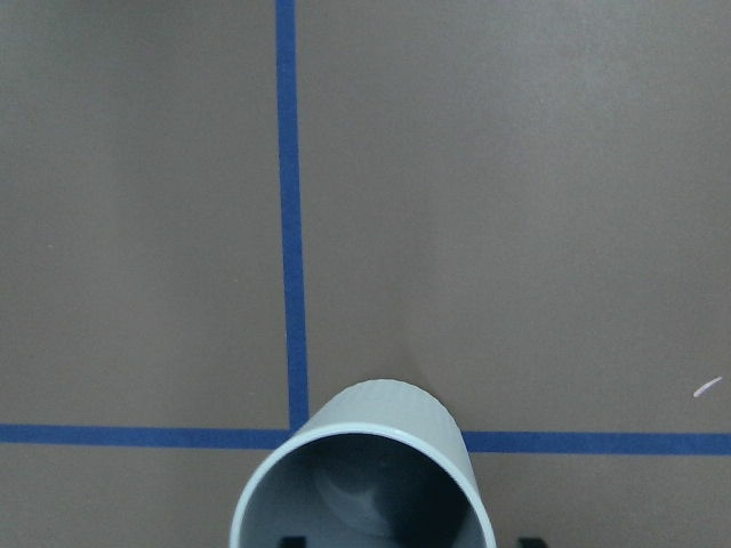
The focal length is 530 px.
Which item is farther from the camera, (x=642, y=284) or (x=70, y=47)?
(x=70, y=47)

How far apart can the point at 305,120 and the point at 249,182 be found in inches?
1.62

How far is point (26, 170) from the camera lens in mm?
275

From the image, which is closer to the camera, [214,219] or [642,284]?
[642,284]

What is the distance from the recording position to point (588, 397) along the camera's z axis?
0.243 metres

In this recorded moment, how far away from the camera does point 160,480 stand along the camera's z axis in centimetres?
26.5

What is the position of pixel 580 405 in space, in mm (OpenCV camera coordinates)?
(99, 62, 244)

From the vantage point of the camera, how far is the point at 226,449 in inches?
10.30

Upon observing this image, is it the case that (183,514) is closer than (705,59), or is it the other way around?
(705,59)

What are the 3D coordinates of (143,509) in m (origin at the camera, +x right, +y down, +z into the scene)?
(-0.113, 0.120, 0.266)

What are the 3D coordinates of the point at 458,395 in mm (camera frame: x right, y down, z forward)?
(43, 58, 250)

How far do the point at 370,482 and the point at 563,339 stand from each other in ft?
0.369

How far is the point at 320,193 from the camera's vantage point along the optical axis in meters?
0.258

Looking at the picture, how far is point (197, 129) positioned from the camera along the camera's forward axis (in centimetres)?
26.5

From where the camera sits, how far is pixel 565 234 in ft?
0.805

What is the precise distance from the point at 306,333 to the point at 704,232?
0.622 ft

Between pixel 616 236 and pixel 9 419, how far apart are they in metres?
0.317

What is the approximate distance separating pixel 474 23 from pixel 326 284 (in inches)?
5.66

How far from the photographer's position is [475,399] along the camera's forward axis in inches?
9.79

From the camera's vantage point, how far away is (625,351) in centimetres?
24.2

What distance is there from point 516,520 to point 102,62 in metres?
0.305
